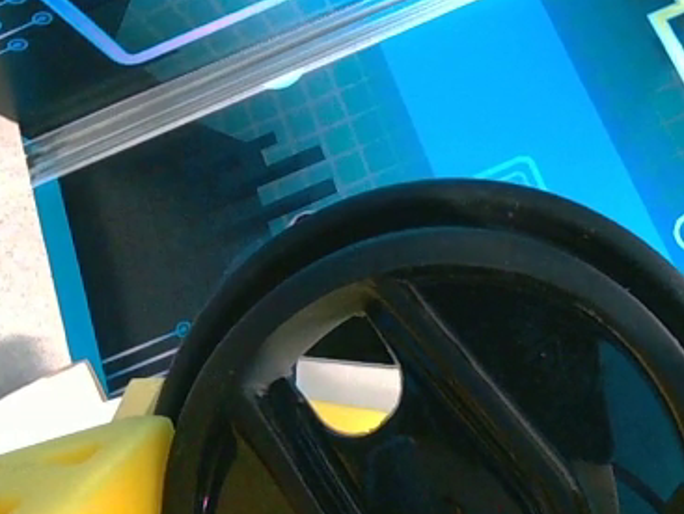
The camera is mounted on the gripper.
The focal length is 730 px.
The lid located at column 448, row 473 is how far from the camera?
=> approximately 96 mm
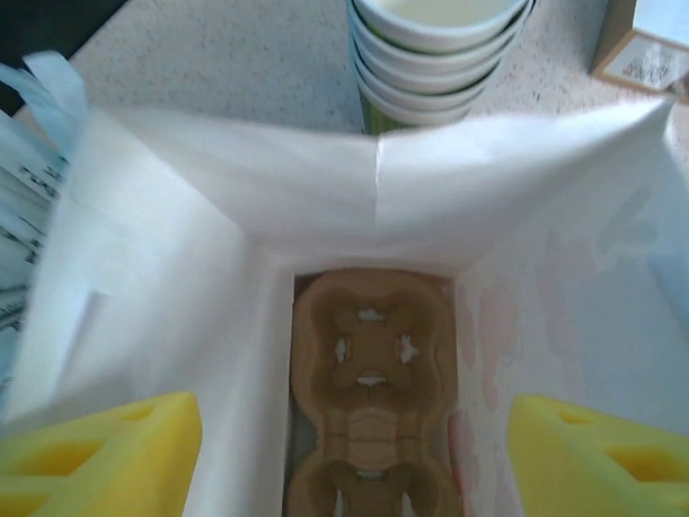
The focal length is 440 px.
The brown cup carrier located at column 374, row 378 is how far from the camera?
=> approximately 317 mm
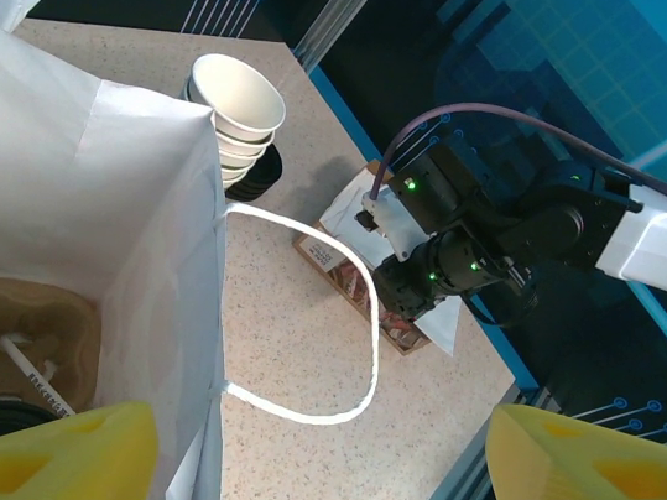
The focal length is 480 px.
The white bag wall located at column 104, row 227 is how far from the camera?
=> approximately 299 mm
